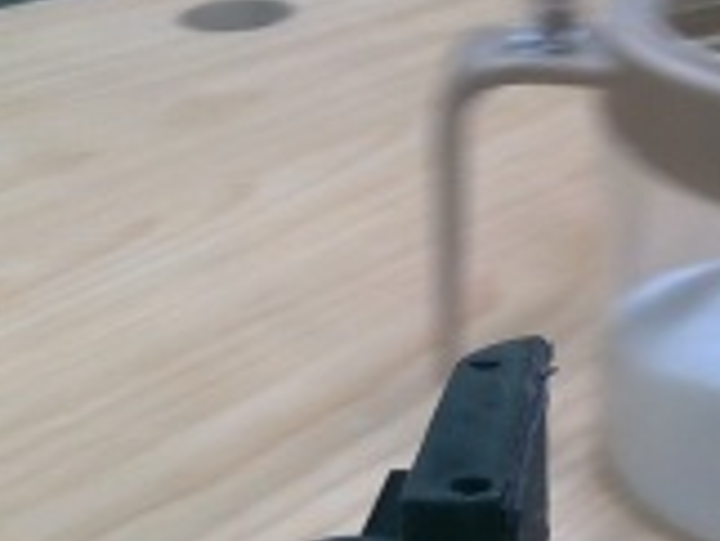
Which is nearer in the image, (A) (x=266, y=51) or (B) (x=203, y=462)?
(B) (x=203, y=462)

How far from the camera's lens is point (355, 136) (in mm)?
353

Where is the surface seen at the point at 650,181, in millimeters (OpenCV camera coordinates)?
(45, -14, 149)

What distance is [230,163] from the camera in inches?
13.51

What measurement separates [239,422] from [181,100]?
194mm

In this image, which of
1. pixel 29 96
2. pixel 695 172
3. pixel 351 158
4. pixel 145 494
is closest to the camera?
pixel 695 172

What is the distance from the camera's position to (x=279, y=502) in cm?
20.3

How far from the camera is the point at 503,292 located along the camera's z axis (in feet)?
0.852

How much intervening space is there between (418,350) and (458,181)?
0.077 m

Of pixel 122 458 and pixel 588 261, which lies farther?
pixel 588 261

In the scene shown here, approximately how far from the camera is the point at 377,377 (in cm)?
23.5

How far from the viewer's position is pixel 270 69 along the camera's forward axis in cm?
41.5

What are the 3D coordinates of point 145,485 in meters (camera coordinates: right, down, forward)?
(-0.043, 0.045, 0.214)

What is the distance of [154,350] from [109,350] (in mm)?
11

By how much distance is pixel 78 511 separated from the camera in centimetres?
21.0

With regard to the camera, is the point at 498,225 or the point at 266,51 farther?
the point at 266,51

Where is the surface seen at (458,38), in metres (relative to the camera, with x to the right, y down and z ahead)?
(0.044, -0.100, 0.432)

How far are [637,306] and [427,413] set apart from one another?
6.9 cm

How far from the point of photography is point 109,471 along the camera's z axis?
219 millimetres

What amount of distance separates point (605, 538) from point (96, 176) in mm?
222

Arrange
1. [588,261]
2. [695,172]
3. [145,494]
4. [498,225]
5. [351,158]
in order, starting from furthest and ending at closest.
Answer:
[351,158] > [498,225] > [588,261] > [145,494] > [695,172]

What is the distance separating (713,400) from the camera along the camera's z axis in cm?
15.8

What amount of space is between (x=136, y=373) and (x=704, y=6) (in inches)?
6.10
